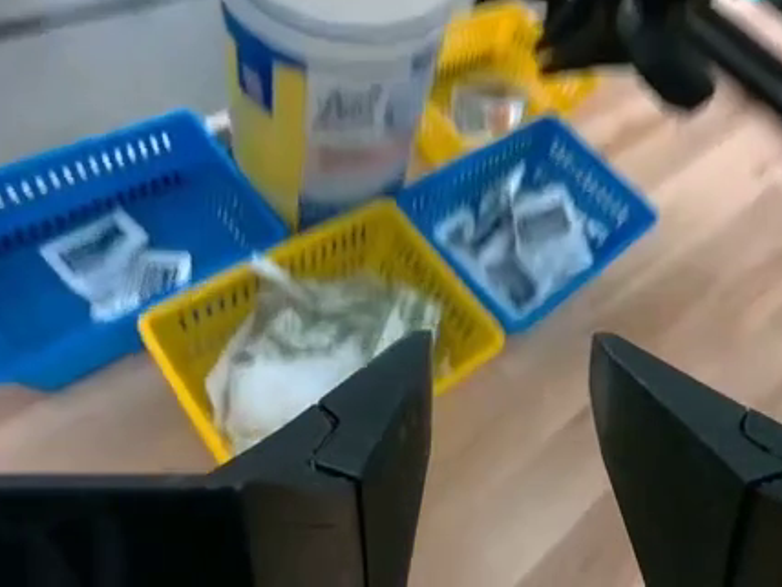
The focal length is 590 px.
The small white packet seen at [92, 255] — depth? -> 345 millimetres
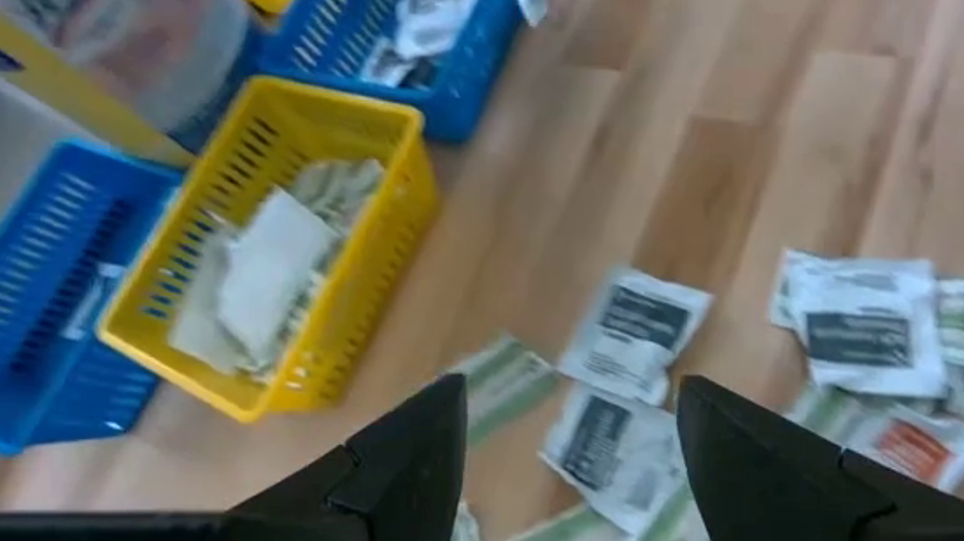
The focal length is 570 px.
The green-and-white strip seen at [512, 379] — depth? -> 256 millimetres
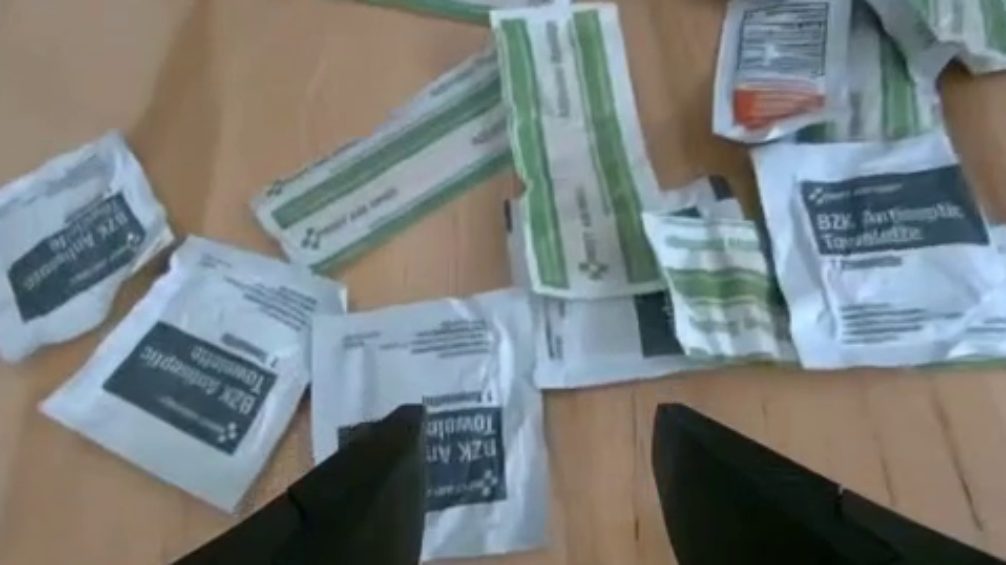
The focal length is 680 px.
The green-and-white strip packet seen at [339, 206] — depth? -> 175 millimetres
